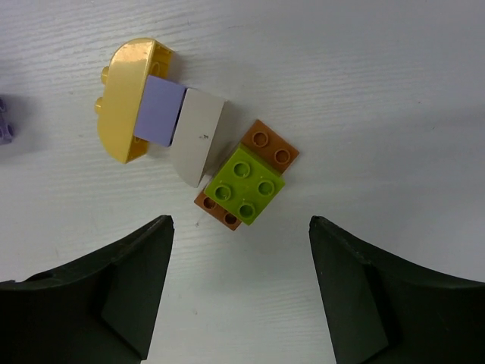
[request] Do you know how wide the lime green brick is (inches)?
[reply] 1.2in
